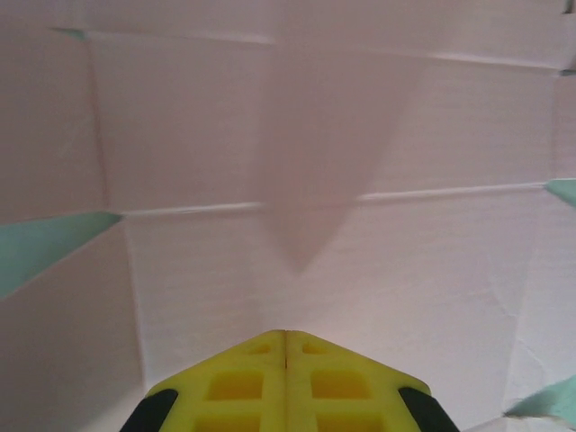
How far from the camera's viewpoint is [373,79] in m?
0.10

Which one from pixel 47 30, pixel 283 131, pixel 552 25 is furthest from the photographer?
pixel 552 25

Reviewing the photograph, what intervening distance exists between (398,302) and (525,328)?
0.07 meters

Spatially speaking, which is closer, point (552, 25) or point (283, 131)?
point (283, 131)

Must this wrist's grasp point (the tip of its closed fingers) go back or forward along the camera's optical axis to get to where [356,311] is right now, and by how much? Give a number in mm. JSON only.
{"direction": "forward", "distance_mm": 22}

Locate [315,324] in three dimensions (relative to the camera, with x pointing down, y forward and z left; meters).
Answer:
(0.034, 0.111, -0.010)

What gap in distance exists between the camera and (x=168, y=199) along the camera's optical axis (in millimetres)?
88

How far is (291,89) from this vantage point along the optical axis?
93 mm

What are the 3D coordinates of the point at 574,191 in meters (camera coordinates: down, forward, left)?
(-0.010, 0.140, -0.117)

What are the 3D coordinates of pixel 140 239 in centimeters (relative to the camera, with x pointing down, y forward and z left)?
(0.6, 8.7, 3.5)

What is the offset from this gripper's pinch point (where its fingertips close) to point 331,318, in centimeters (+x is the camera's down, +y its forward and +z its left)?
(-0.3, 2.0, -1.5)

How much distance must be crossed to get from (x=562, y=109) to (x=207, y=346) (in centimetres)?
14.8

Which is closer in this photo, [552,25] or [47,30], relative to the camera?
[47,30]

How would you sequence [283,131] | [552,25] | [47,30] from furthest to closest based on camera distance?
[552,25]
[283,131]
[47,30]

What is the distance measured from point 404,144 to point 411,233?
0.096ft

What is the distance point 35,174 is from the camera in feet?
0.25

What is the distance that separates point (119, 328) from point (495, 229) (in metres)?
0.13

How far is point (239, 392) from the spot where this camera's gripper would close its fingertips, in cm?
2.3

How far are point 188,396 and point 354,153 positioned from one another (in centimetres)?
7.5

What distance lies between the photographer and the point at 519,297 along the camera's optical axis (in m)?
0.14

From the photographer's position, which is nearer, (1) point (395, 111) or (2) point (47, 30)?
(2) point (47, 30)

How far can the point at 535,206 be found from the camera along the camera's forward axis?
0.13 meters

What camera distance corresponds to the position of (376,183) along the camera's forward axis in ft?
0.35

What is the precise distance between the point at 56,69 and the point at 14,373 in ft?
0.23

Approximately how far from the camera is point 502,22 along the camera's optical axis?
11.1 cm

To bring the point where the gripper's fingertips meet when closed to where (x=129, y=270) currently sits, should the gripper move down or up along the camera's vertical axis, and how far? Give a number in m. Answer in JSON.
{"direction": "up", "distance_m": 0.022}

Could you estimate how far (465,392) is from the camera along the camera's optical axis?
0.468 ft
